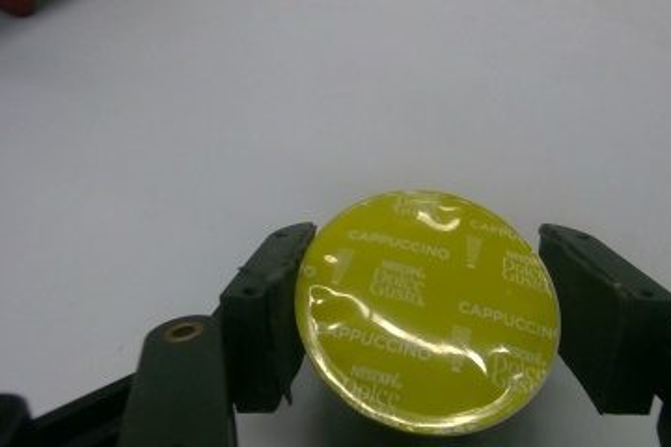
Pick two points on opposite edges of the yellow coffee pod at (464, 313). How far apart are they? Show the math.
Physical size ≈ 4.4 cm
Opposite edges: (297, 313), (558, 313)
Size in the image = 558 - 297 = 261 px
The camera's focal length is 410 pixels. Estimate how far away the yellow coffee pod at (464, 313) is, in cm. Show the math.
Distance = focal length · physical size / size in the image = 410 · 4.4 / 261 = 6.9 cm
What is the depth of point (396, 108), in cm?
17.4
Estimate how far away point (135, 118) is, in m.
0.160
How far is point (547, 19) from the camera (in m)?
0.231
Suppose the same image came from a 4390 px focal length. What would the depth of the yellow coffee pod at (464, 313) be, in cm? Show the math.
Distance = focal length · physical size / size in the image = 4390 · 4.4 / 261 = 74.0 cm
